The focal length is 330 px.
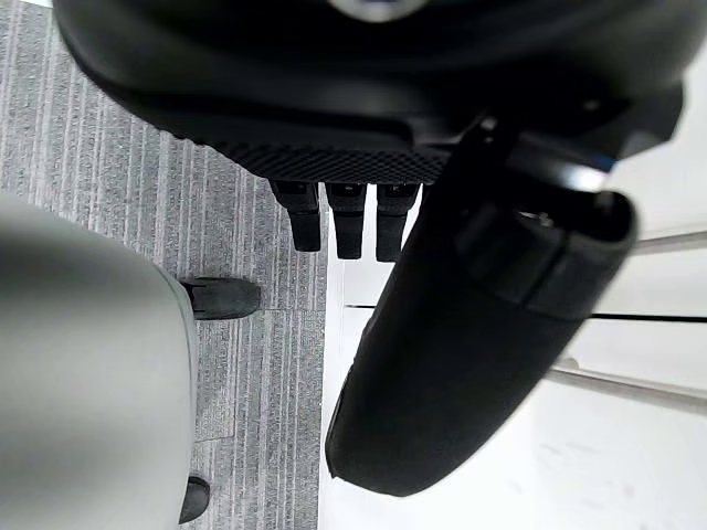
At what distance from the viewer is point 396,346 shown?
0.06m

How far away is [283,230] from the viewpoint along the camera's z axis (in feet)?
2.05

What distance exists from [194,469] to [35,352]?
56.3 centimetres

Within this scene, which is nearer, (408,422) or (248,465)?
(408,422)

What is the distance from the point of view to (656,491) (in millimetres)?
157

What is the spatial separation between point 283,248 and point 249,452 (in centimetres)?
36.8

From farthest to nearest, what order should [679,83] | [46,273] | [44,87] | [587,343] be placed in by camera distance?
[44,87] > [587,343] > [46,273] > [679,83]

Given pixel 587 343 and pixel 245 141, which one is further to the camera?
pixel 587 343

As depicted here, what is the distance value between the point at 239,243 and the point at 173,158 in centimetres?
17.1

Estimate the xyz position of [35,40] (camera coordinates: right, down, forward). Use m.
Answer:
(-0.503, -0.364, 0.477)

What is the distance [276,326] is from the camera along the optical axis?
0.61 m

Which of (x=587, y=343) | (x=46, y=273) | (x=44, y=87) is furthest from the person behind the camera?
(x=44, y=87)

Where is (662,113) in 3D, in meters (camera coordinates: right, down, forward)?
(0.046, -0.026, 0.051)

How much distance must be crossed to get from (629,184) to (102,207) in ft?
2.13

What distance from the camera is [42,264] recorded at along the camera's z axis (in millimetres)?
138

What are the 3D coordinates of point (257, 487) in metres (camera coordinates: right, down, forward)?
(-0.198, 0.365, 0.588)

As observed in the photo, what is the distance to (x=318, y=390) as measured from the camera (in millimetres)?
639

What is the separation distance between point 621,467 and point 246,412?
0.56m

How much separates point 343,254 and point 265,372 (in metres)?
0.49

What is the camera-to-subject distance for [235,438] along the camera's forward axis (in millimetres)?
577

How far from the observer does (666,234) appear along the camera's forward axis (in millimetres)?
156

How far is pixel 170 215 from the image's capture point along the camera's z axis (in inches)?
21.73

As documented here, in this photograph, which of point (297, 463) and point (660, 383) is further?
point (297, 463)
